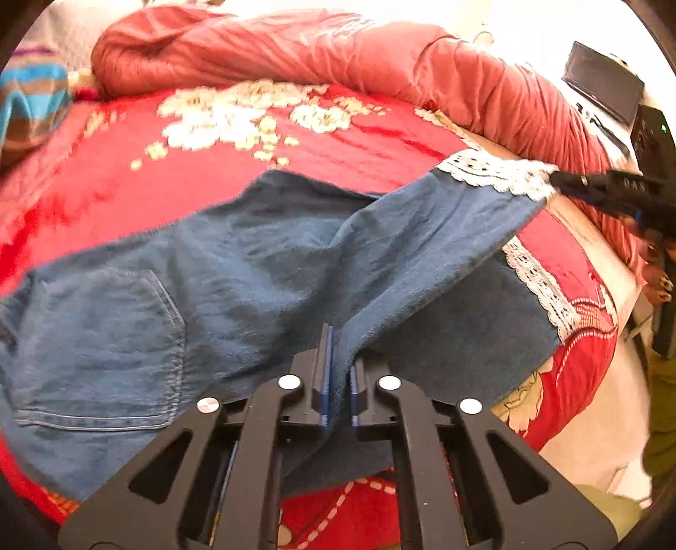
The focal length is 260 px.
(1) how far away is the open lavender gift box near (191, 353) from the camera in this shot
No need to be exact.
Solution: I'd need a view that shows the open lavender gift box, and this one doesn't.
